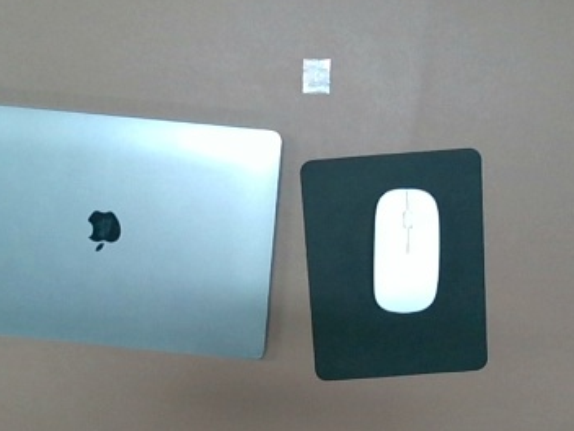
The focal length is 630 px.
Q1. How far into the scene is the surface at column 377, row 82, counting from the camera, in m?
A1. 0.571

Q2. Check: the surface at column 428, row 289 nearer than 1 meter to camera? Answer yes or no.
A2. Yes.

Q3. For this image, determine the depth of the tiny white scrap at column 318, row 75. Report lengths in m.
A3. 0.573

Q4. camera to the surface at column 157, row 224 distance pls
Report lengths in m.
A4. 0.576

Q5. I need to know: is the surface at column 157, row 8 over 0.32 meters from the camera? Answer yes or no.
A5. Yes.

